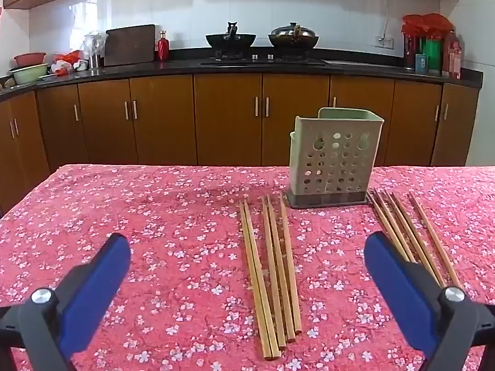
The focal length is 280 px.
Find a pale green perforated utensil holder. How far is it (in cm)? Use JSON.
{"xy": [331, 158], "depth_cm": 40.2}
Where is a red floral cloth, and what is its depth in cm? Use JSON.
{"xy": [158, 226], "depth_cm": 37.9}
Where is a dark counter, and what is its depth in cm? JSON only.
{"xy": [260, 63], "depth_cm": 154.2}
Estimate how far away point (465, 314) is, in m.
0.052
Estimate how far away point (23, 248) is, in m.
0.290
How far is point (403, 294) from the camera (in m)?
0.074
